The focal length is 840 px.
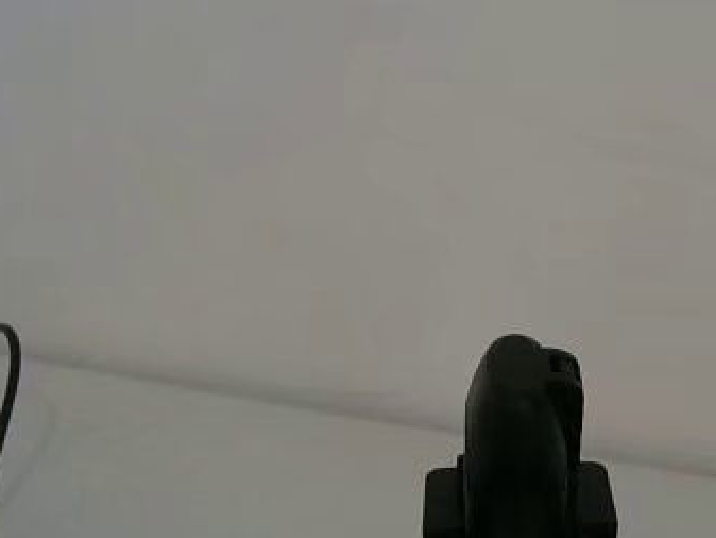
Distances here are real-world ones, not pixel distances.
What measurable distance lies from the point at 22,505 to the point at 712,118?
360mm

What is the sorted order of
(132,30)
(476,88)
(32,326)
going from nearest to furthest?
(476,88) → (132,30) → (32,326)

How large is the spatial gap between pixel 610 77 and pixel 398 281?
0.16 m

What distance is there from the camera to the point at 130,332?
1.779 feet

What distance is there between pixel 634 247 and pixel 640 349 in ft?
0.18

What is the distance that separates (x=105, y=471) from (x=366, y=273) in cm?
16.5

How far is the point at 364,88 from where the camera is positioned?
1.395ft

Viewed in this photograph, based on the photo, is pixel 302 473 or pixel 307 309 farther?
pixel 307 309

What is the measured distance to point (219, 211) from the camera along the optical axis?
48.6 cm

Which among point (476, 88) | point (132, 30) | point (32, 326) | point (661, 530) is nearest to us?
point (661, 530)

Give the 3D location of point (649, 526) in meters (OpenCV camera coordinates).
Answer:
(0.130, 0.115, 0.353)

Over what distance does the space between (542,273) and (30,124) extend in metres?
0.30

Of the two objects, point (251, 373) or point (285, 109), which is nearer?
point (285, 109)

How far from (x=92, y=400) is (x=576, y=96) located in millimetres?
306

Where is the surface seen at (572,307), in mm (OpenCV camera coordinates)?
(111, 20, 423)

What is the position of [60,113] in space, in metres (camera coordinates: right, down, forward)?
(-0.162, -0.085, 0.496)

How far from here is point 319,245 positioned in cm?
47.0

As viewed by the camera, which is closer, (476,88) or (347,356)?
(476,88)

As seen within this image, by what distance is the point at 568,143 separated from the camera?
39.5cm

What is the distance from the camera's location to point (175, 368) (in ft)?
1.76

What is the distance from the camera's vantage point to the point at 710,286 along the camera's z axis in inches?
15.29

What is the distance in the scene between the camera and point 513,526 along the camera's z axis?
5.70 inches

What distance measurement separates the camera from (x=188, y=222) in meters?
0.50
